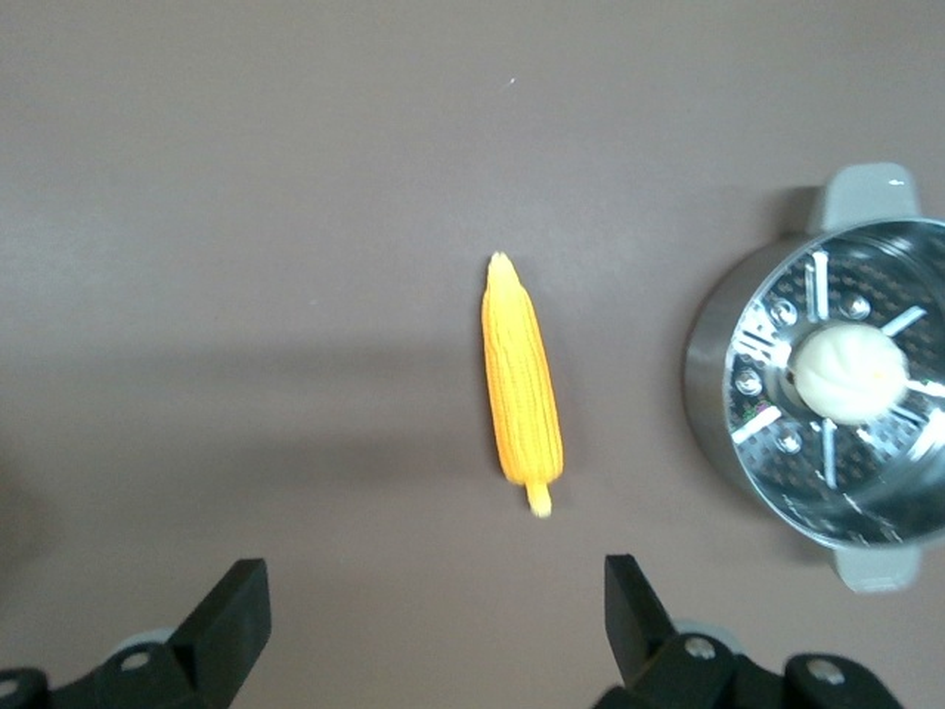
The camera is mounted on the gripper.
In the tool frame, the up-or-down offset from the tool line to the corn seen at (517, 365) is 0.023 m up.
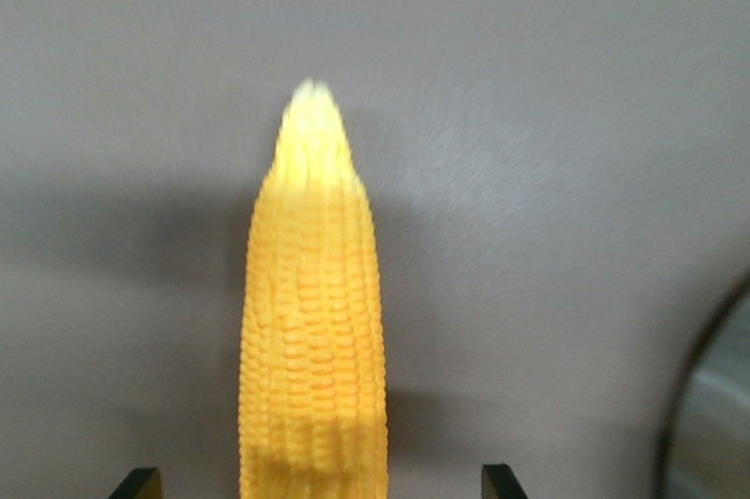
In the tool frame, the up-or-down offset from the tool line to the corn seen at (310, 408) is 0.024 m up.
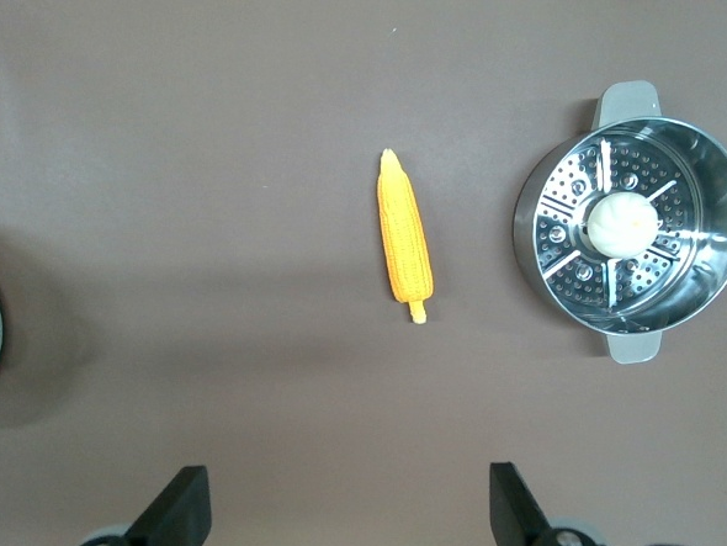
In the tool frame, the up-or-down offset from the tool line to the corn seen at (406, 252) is 0.067 m up.
